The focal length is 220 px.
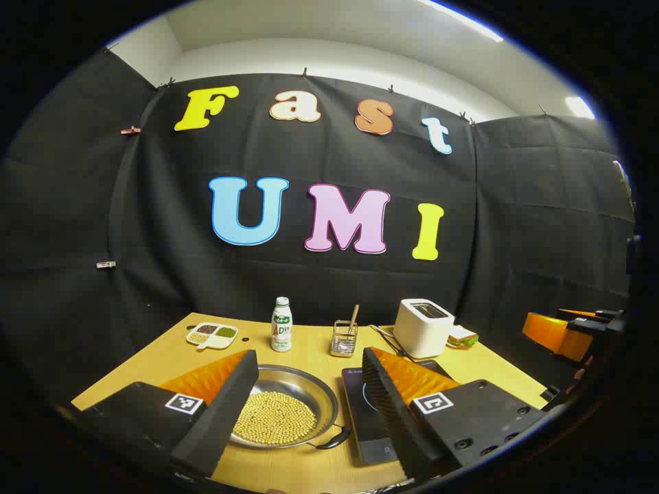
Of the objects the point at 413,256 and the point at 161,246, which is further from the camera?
the point at 413,256

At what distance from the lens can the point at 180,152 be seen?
0.770 metres

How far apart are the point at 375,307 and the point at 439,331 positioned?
1.379 feet

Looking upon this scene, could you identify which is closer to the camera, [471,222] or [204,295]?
[204,295]

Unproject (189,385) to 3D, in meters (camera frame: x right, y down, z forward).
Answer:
(-0.076, 0.089, 0.080)

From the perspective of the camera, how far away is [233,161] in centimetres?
82.3

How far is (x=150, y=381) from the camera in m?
0.302

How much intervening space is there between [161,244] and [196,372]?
0.921 m

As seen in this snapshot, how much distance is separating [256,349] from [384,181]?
0.924m

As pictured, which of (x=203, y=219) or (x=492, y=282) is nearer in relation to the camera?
(x=203, y=219)

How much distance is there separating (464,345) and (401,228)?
63.6cm

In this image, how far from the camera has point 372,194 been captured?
94.0 cm

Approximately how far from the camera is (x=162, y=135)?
72.8cm

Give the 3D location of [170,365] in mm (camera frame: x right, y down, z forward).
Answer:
(-430, 376, 403)

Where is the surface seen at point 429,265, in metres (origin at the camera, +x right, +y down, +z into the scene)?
(0.495, 0.098, 1.003)

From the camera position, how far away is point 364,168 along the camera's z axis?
926 mm

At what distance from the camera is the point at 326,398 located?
35.7 centimetres

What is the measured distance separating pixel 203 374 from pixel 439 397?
13.4 centimetres

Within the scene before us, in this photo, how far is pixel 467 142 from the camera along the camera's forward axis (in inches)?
40.19

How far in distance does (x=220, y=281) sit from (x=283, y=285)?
273mm

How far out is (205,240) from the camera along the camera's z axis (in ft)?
2.696
